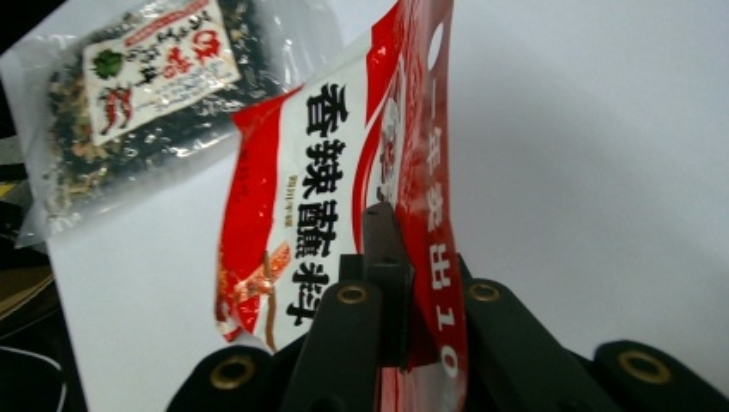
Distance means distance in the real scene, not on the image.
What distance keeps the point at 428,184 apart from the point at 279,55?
0.230m

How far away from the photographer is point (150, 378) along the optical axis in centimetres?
23.1

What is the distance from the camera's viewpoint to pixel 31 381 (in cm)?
29.7

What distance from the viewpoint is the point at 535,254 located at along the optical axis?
0.628 feet

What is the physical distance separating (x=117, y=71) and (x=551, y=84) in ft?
1.025

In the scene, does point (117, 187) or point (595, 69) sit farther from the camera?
point (117, 187)

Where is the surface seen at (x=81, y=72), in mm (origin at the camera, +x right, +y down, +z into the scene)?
(-228, -108, 300)

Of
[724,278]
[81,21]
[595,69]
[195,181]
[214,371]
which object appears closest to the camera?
[214,371]

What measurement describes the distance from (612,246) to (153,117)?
11.85 inches

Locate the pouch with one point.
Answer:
(344, 196)

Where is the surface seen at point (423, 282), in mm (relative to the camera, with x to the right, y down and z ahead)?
(12, 16, 77)

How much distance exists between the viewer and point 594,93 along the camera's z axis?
0.682 feet

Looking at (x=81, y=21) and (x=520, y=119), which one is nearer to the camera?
(x=520, y=119)

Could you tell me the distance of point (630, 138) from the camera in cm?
19.6

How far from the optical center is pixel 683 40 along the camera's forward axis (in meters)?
0.203

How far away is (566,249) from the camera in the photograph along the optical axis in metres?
0.188

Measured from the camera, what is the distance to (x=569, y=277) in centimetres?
18.4

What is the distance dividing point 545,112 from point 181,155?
0.238 meters
